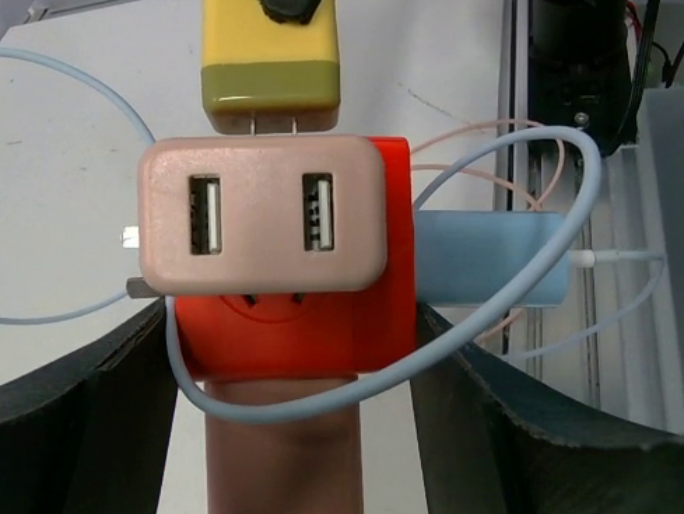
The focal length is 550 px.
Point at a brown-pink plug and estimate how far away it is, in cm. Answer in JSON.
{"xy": [284, 469], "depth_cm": 13.6}
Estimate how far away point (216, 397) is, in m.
0.132
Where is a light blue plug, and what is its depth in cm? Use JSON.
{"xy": [491, 259], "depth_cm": 14.1}
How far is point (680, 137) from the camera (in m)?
0.361
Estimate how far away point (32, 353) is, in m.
0.441
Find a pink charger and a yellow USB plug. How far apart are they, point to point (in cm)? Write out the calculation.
Pink charger: at (259, 214), depth ~ 8.8 cm
Yellow USB plug: at (272, 48), depth ~ 16.1 cm
Offset across the image ~ 5.4 cm
Depth offset = 16.1 - 8.8 = 7.3 cm
Distance = sqrt(offset across the image**2 + depth offset**2) = sqrt(5.4**2 + 7.3**2) = 9.1 cm
